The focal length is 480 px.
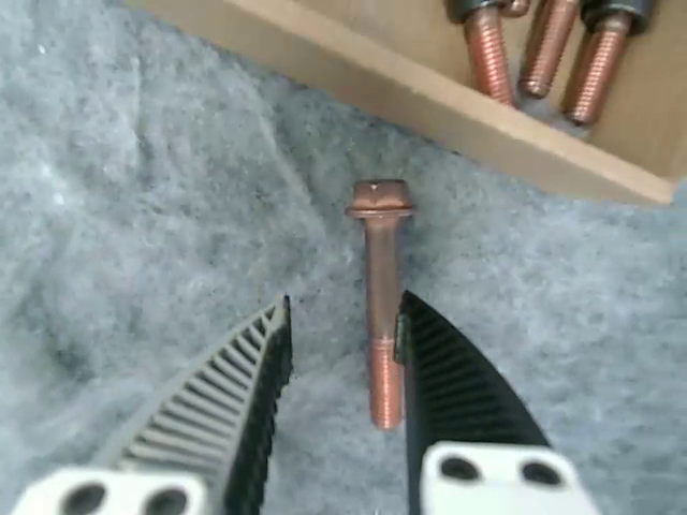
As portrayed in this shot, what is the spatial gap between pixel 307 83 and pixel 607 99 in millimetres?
93

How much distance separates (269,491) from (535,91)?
14.6 centimetres

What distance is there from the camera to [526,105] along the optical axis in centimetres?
15.1

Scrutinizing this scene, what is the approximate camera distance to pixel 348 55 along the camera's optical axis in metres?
0.108

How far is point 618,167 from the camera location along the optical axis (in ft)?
0.396

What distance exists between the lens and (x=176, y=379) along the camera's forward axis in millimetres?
100

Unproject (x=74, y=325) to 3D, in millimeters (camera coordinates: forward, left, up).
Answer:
(137, 75, -19)

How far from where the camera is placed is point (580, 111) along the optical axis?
148 millimetres

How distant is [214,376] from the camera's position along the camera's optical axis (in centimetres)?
10.1

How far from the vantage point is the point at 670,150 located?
0.425ft

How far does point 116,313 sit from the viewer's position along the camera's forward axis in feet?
0.456

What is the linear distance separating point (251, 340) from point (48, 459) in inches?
2.96

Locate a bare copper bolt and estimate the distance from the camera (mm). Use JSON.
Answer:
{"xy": [381, 305], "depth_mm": 140}

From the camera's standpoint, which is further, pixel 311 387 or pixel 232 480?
pixel 311 387

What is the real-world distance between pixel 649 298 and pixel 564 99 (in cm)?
7.5

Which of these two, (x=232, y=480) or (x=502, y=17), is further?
(x=502, y=17)

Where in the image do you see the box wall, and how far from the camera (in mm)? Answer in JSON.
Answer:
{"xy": [430, 97], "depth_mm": 112}

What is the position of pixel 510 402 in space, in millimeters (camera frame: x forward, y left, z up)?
(92, -32, -27)
